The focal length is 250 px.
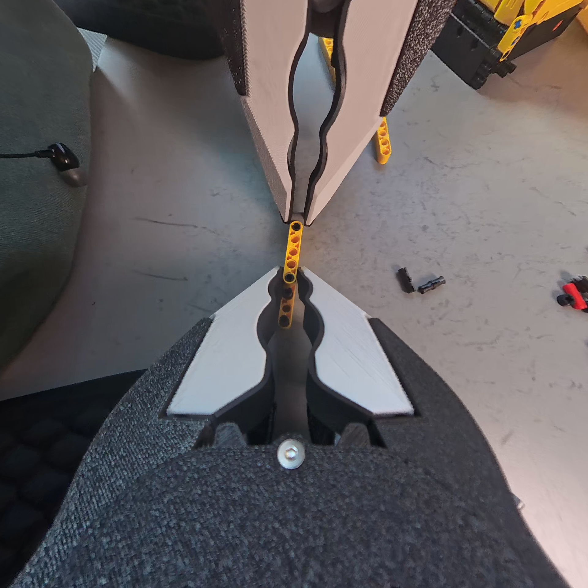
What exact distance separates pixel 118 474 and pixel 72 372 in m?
0.126

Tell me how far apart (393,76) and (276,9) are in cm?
5.1

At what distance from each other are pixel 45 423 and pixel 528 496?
0.784ft

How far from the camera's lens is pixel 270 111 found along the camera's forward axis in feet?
0.360

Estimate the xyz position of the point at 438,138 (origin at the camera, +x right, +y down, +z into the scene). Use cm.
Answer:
(10.8, -11.6, 18.4)

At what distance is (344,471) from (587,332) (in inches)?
7.58

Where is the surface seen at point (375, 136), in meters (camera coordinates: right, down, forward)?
(0.060, -0.116, 0.181)

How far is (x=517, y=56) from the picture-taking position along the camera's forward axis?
0.202 metres

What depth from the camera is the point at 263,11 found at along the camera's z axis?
0.090m

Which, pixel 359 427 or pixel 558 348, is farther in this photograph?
pixel 558 348

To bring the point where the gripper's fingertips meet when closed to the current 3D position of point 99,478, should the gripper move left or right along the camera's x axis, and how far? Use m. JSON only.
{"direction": "left", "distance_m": 0.040}

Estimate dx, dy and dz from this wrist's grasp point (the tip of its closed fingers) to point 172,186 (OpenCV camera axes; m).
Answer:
(-0.085, -0.061, 0.020)

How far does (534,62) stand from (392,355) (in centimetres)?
29.6

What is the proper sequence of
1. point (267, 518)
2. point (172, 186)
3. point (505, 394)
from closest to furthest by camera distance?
point (267, 518) → point (505, 394) → point (172, 186)

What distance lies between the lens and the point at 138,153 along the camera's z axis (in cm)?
18.0

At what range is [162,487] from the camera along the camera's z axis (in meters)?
0.046

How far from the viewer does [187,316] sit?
0.149 meters

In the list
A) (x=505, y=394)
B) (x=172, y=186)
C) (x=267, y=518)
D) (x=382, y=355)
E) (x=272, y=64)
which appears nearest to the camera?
(x=267, y=518)

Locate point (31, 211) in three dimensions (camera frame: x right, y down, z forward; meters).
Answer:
(-0.133, -0.042, 0.125)

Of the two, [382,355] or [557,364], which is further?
[557,364]

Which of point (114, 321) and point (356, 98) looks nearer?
point (356, 98)

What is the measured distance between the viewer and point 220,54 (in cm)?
20.3

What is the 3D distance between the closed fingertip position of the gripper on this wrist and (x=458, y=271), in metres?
0.105

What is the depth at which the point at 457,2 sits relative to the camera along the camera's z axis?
0.182 meters

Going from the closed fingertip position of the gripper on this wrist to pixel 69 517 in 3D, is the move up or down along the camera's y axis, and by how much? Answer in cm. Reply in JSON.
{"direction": "down", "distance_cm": 5.6}

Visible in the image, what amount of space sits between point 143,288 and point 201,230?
0.052 m

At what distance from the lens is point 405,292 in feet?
0.504
